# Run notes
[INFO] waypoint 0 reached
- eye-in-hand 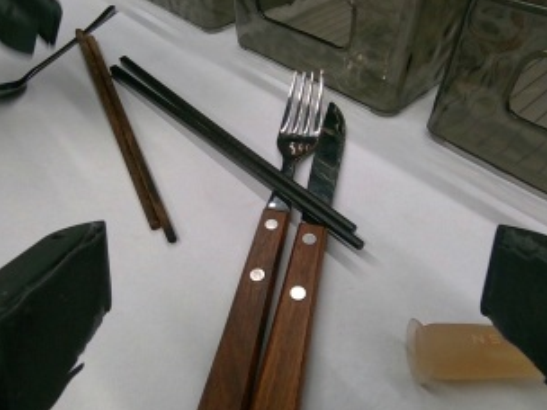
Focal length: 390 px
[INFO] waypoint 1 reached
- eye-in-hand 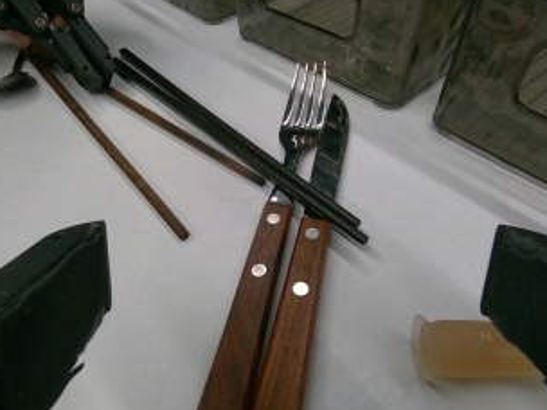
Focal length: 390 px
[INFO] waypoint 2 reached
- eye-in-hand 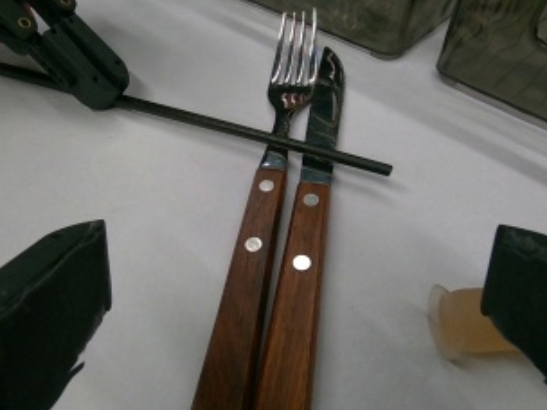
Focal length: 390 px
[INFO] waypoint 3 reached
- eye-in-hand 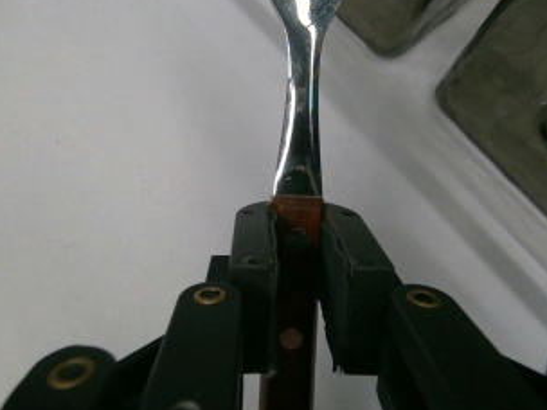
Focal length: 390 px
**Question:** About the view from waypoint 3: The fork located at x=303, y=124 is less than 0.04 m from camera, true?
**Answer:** No

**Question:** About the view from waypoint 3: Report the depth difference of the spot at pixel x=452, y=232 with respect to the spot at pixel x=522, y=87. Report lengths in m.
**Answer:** Approx. 0.032 m

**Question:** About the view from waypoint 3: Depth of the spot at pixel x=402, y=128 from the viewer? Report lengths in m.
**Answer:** Approx. 0.164 m

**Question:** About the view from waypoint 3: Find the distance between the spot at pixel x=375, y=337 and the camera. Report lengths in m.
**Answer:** Approx. 0.072 m

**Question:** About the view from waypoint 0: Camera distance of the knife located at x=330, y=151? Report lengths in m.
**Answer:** Approx. 0.213 m

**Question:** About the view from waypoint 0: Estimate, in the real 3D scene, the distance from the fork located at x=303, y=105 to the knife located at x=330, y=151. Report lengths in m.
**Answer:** Approx. 0.049 m

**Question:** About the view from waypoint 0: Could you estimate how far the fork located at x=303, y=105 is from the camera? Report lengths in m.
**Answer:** Approx. 0.246 m

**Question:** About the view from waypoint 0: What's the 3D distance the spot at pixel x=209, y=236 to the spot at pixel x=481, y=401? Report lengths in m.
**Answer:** Approx. 0.122 m

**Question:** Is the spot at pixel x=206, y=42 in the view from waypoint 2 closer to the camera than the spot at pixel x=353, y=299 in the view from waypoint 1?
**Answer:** No

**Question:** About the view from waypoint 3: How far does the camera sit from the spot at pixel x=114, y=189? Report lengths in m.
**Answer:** Approx. 0.164 m

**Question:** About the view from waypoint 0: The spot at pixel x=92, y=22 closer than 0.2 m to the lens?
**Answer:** No

